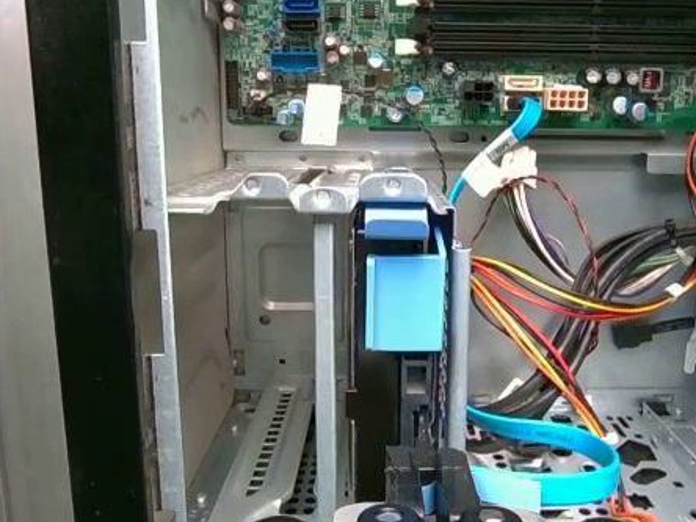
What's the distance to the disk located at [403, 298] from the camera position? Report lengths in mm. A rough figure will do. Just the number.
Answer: 165
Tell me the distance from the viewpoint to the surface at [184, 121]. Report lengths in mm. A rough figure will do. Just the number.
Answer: 245
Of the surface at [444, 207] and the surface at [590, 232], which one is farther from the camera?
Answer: surface at [590, 232]
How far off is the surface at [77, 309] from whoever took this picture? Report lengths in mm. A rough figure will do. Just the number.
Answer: 151
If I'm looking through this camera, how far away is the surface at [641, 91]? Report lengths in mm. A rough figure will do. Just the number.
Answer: 275
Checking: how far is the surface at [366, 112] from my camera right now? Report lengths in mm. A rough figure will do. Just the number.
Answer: 289
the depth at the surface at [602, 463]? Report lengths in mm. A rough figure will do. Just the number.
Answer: 201
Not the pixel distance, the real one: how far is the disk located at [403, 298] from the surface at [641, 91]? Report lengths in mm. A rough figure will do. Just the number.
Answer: 186
